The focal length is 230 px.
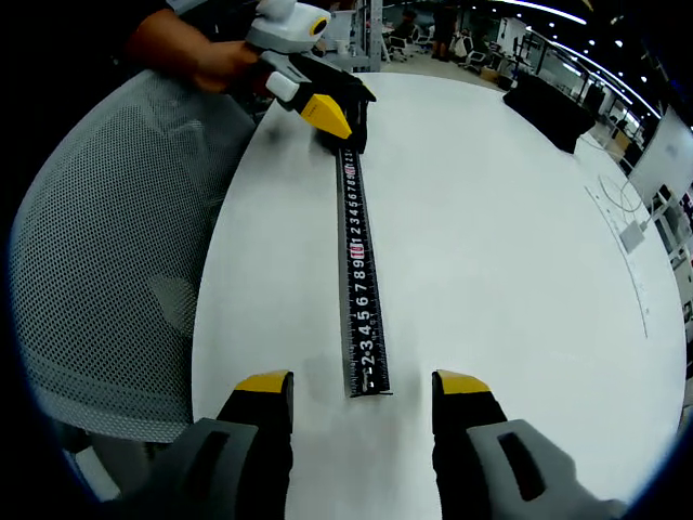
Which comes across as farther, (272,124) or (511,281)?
(272,124)

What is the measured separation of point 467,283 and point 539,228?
0.134 m

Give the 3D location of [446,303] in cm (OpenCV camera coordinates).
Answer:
(6.8, 2.8, 16.1)

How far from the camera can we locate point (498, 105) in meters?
0.373

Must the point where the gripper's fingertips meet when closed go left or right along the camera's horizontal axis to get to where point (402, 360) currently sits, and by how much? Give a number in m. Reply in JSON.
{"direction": "right", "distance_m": 0.028}

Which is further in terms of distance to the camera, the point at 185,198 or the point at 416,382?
the point at 185,198

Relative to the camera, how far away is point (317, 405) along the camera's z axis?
5.13 inches

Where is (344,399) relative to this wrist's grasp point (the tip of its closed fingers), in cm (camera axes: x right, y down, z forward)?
(-1.1, 2.6, 0.7)

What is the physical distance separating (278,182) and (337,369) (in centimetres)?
19.5

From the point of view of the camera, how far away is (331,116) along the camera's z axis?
16.6 cm

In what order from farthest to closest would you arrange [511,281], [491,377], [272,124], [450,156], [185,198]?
[272,124] → [450,156] → [185,198] → [511,281] → [491,377]

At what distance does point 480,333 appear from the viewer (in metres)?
0.149

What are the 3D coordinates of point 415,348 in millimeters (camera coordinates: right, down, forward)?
(41, 57, 147)

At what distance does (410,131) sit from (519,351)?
29.4 cm

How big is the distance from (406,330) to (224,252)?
0.170m

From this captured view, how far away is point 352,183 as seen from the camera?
0.683ft

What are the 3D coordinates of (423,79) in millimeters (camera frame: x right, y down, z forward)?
(174, -473, 421)

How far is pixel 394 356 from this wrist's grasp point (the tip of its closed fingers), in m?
0.030

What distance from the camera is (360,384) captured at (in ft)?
0.406

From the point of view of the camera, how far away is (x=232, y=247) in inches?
7.48

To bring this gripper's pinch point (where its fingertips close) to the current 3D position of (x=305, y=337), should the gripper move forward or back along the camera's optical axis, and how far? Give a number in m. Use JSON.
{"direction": "forward", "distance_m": 0.027}

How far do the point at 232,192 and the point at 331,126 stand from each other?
0.136 m

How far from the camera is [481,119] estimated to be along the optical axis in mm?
314

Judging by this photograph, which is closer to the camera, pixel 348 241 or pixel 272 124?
pixel 348 241

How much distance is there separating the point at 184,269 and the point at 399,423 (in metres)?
0.228

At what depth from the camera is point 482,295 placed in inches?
6.43

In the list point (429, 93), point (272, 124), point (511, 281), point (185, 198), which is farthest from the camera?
point (429, 93)
